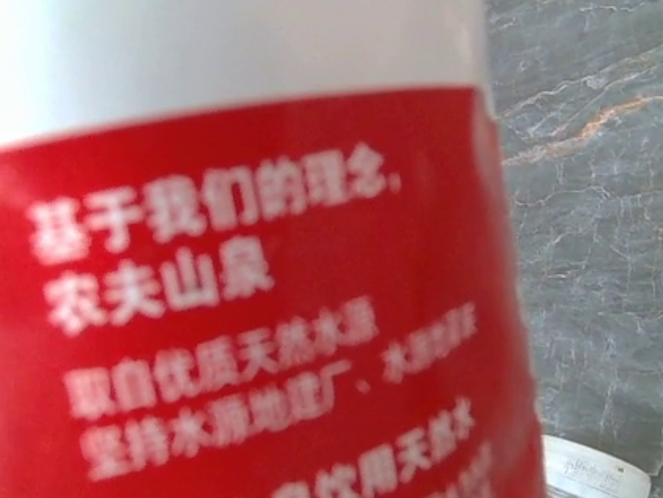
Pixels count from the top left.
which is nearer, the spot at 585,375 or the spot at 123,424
the spot at 123,424
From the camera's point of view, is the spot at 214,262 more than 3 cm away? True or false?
true
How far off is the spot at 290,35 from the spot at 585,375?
24.2 cm
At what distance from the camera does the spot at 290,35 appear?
5.2 cm
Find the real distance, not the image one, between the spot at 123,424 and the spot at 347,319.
1.9 cm
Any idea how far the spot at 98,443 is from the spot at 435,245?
3.3 cm
